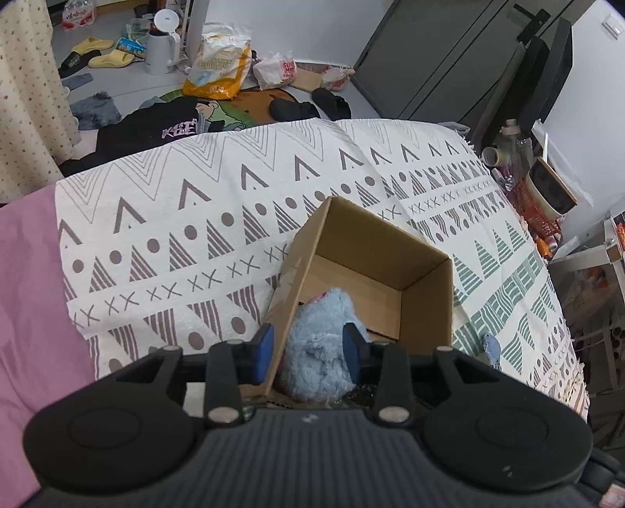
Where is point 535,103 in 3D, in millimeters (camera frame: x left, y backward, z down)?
(-591, -497, -409)

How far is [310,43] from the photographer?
44.42 inches

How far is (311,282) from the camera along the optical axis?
32.4 centimetres

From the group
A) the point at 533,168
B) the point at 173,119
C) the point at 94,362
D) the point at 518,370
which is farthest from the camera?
the point at 173,119

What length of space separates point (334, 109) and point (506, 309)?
3.578ft

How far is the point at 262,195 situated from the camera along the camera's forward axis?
1.171 ft

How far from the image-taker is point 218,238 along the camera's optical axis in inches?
12.44

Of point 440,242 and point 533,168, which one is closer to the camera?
point 440,242

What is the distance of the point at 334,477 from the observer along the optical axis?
4.2 centimetres

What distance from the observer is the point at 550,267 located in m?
0.671

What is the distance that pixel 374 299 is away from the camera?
1.124ft

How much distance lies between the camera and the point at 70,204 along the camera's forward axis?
257 mm

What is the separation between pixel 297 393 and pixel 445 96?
135.2 cm

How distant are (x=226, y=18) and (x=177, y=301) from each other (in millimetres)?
1166

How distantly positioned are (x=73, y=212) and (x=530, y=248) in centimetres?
85.7

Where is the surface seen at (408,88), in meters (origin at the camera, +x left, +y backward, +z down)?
(-0.494, -1.204, -0.854)

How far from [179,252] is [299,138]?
0.821 feet

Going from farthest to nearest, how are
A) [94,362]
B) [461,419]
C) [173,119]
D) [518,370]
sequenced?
[173,119] > [518,370] > [94,362] > [461,419]

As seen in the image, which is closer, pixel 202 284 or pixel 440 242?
pixel 202 284

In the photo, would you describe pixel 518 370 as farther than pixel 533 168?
No

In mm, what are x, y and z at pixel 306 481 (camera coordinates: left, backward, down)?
(0, -41, 40)

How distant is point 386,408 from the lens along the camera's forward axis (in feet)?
0.205

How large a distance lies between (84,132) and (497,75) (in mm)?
1577
